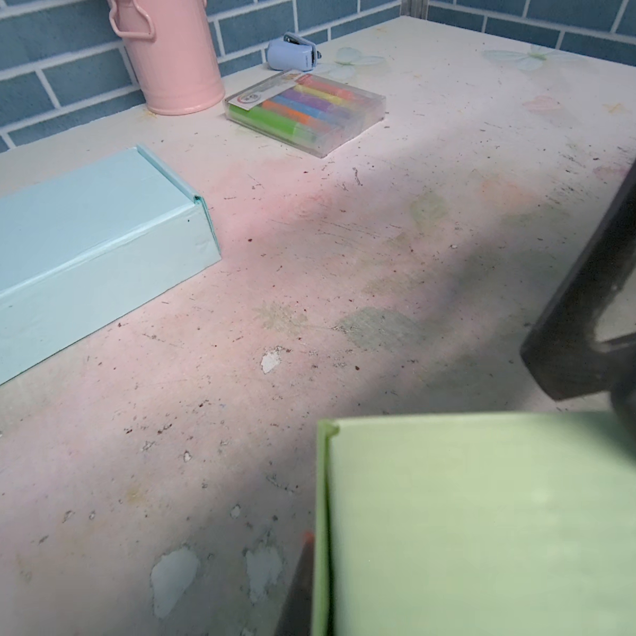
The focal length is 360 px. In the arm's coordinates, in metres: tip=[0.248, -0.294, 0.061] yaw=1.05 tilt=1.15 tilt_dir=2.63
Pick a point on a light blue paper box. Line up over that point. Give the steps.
Light blue paper box: at (24, 272)
Going straight down, the gripper lands at: (332, 587)
Gap right in the picture ≈ -0.161 m
Gap up in the picture ≈ 0.131 m
Picture right, in the arm's axes = (cos(yaw), sin(yaw)) = (cos(1.05), sin(1.05)) = (0.498, 0.867)
Picture up, in the arm's axes = (-sin(yaw), cos(yaw)) = (-0.867, 0.498)
Move = gap right × picture right + gap up × picture up = -0.161 × (0.498, 0.867) + 0.131 × (-0.867, 0.498) = (-0.194, -0.074) m
New position = tip + move = (0.248, -0.294) + (-0.194, -0.074) = (0.054, -0.368) m
Distance to move = √((-0.194)² + (-0.074)²) = 0.208 m
Already lined up (within 0.02 m)? 0.208 ≥ 0.02, so no
